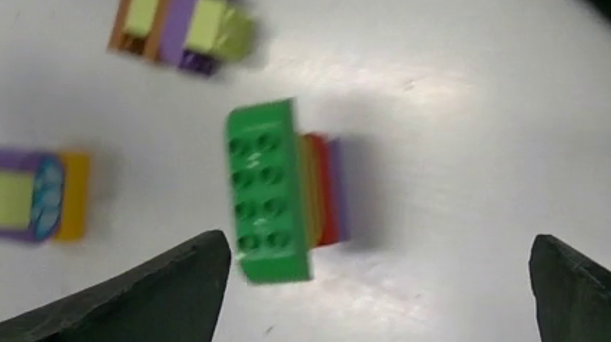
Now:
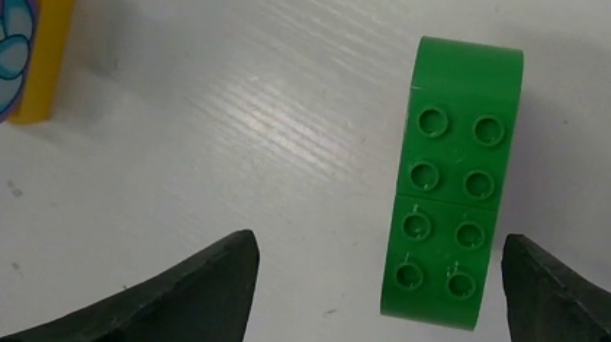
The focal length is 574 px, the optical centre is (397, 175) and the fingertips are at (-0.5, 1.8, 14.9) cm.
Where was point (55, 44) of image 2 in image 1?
[79, 190]
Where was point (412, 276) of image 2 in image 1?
[249, 243]
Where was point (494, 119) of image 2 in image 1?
[269, 134]
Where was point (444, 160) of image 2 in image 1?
[248, 167]
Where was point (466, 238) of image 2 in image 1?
[270, 208]
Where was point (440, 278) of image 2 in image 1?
[263, 239]
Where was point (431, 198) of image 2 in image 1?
[244, 192]
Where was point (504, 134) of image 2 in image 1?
[278, 142]
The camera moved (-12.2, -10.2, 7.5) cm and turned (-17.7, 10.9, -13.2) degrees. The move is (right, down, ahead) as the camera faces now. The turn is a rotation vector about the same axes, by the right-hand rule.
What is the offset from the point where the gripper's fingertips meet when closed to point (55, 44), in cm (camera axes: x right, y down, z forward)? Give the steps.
Same point in image 1: (79, 190)
Lens distortion: small
Without the rotation = (79, 190) rotated by (17.7, -10.9, 13.2) degrees = (-82, -108)
Parallax in y = -108 - 44 = -152 px
Pixels from centre = -108 - 175 = -283 px
Depth = (focal length · move down - pixels from centre · move ahead) / parallax = (574 · (-10.2) - (-283) · 7.5) / (-152) = (-5854.8 - (-2122.5)) / (-152) = -3732.3 / (-152) = 24.6 cm
Right of the camera ≈ -14.9 cm
Down from the camera ≈ -5.7 cm
From the fingertips = (right, down, depth) - fingertips = (-14.9, -5.7, 24.6) - (-0.5, 1.8, 14.9) = (-14.4, -7.5, 9.7) cm
Between the fingers? no
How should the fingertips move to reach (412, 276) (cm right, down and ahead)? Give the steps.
Same point in image 1: (249, 243)
Lens distortion: small
Without the rotation = (249, 243) rotated by (17.7, -10.9, 13.2) degrees = (129, 10)
Parallax in x = 129 - 412 = -283 px
Pixels from centre = 129 - 397 = -268 px
Depth = (focal length · move right - pixels from centre · move ahead) / parallax = (574 · (-12.2) - (-268) · 7.5) / (-283) = (-7002.8 - (-2010)) / (-283) = -4992.8 / (-283) = 17.6 cm
Right of the camera = (x - centre x) · depth / focal length = (412 - 397) · 17.6 / 574 = 0.5 cm
Down from the camera = (y - centre y) · depth / focal length = (276 - 175) · 17.6 / 574 = 3.1 cm
From the fingertips = (right, down, depth) - fingertips = (0.5, 3.1, 17.6) - (-0.5, 1.8, 14.9) = (1.0, 1.3, 2.7) cm
Between the fingers? no
